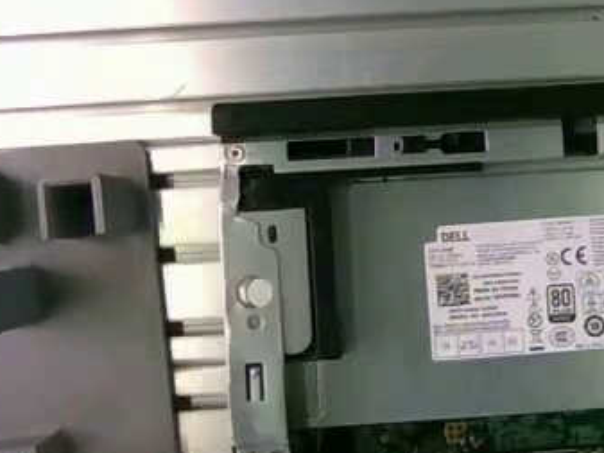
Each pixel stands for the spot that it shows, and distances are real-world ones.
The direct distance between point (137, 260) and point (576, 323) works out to 9.6 inches.
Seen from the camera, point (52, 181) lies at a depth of 13.9 inches.
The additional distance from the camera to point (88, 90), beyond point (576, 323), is 7.1 inches.
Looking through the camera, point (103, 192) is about 14.0 inches away.
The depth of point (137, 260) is 15.3 inches.
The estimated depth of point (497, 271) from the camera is 8.7 inches.
